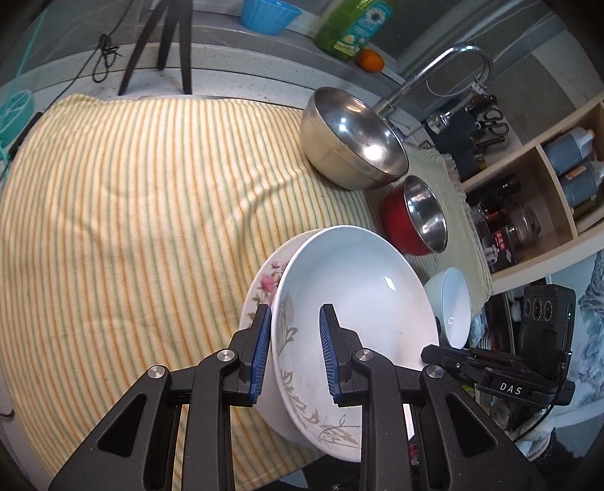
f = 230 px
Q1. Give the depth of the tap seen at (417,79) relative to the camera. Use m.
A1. The depth is 0.291 m.

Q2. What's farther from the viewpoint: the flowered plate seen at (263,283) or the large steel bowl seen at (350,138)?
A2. the large steel bowl

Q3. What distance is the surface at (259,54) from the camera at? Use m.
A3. The depth is 0.313 m.

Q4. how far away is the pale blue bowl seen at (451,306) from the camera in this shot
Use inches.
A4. Depth: 10.8 in.

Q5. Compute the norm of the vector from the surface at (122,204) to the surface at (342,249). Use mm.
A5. ~187 mm

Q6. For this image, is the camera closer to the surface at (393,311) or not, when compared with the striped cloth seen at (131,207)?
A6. No.

